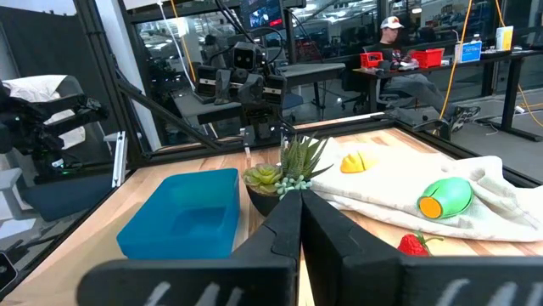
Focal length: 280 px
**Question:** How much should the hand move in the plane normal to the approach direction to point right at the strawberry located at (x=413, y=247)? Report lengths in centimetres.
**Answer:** 14.1 right, then 14.9 down

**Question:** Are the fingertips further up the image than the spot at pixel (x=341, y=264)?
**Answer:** yes

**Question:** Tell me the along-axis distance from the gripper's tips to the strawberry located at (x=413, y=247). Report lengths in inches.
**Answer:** 6.1

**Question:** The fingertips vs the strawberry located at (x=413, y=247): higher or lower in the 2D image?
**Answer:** higher

